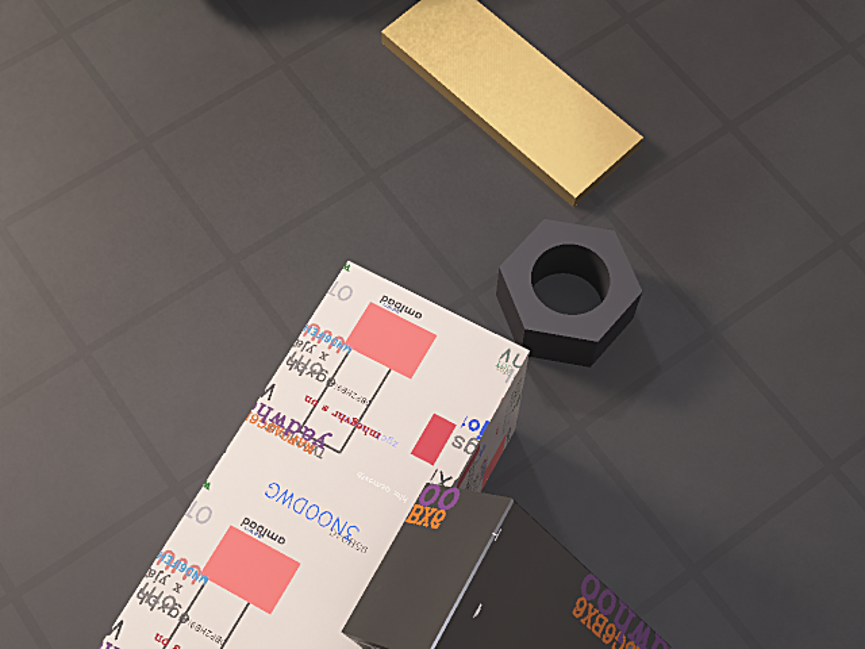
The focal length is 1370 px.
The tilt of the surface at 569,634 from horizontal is 46°.
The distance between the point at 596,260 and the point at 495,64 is 8.6 cm.
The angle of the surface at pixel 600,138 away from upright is 90°.
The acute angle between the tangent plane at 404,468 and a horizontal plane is 0°.
